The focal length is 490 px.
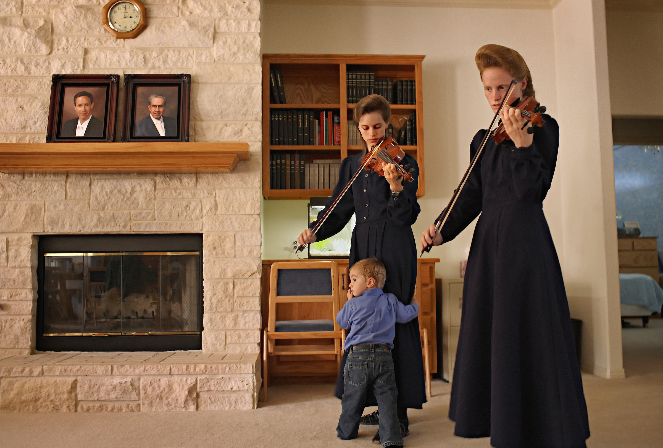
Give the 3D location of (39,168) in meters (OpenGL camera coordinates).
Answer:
(-1.59, 0.30, -2.67)

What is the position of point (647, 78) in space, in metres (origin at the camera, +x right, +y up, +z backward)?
(2.42, 1.11, -3.77)

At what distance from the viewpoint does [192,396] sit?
8.27 feet

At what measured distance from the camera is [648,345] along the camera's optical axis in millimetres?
4215

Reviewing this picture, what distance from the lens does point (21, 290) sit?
8.98 ft

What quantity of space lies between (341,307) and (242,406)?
0.84 m

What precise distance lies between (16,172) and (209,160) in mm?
1106

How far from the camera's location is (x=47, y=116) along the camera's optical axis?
9.17 feet

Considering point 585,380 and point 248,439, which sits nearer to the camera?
point 248,439

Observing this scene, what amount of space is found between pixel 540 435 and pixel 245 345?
191 centimetres

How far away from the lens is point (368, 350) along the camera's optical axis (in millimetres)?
1914

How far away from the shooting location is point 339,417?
2350mm

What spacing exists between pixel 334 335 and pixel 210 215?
38.5 inches

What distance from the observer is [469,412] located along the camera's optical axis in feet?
4.02

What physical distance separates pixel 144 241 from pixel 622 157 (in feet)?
24.2

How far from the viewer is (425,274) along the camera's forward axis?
3086mm

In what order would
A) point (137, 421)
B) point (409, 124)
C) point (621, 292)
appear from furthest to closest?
point (621, 292) > point (409, 124) > point (137, 421)

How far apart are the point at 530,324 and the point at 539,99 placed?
2993mm

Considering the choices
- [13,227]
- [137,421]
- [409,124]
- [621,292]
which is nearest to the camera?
[137,421]

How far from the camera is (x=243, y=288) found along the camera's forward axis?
2799 millimetres

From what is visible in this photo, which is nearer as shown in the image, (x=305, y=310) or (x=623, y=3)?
(x=305, y=310)

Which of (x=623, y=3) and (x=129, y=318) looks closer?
(x=129, y=318)

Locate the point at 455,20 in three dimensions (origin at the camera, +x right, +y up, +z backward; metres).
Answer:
(0.96, 1.57, -3.79)
